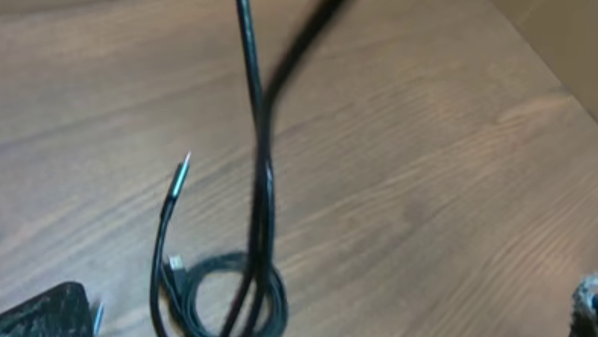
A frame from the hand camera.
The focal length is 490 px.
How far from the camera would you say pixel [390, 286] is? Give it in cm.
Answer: Approximately 58.6 cm.
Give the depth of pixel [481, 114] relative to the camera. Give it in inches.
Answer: Close to 31.6 in.
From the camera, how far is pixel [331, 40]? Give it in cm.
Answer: It's roughly 75.9 cm from the lens.
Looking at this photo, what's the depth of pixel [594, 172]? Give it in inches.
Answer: Approximately 32.9 in.
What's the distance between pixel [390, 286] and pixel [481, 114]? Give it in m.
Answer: About 0.372 m, straight-line.
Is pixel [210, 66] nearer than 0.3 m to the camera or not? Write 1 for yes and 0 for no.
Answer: 0
